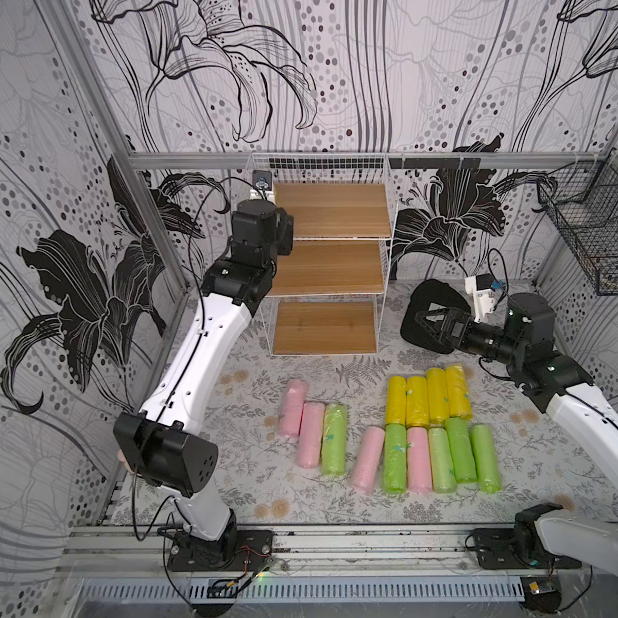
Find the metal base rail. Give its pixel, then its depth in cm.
(408, 563), 74.3 cm
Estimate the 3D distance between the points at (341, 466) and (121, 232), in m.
0.78
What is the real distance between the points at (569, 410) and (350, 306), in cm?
75.3
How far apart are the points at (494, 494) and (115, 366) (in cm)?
93.1
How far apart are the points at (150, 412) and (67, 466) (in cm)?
50.7
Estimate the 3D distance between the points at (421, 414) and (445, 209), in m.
0.58
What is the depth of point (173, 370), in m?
0.47
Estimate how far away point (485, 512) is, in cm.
80.0
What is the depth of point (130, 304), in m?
0.99
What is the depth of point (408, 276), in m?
1.27
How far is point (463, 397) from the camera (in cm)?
93.5
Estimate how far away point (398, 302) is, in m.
1.19
